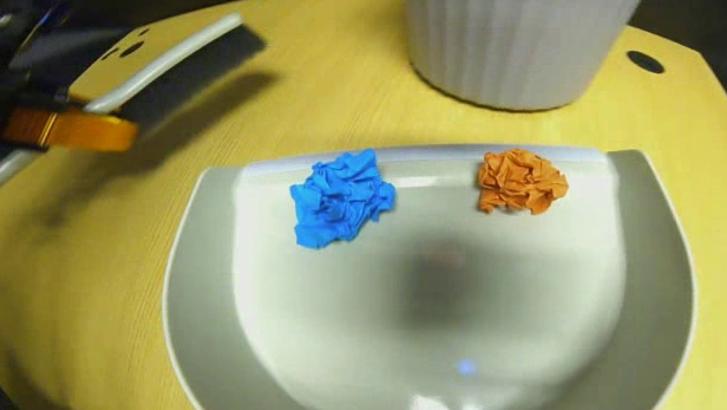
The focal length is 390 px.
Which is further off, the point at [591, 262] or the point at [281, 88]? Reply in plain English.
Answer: The farther one is the point at [281, 88].
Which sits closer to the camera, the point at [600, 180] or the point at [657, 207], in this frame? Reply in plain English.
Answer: The closer one is the point at [657, 207].
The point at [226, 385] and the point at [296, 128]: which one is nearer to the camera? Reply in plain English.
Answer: That's the point at [226, 385].
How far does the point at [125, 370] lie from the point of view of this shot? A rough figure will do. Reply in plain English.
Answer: Approximately 240 millimetres.
